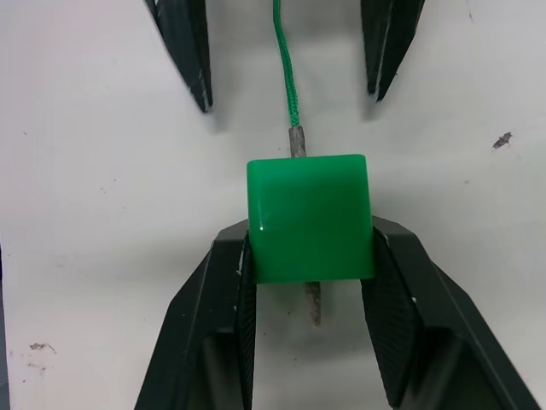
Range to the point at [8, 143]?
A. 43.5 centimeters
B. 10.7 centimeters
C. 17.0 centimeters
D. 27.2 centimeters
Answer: B
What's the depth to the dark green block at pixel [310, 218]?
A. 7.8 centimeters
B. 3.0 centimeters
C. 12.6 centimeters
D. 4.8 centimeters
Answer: A
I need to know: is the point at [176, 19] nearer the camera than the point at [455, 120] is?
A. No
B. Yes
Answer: B
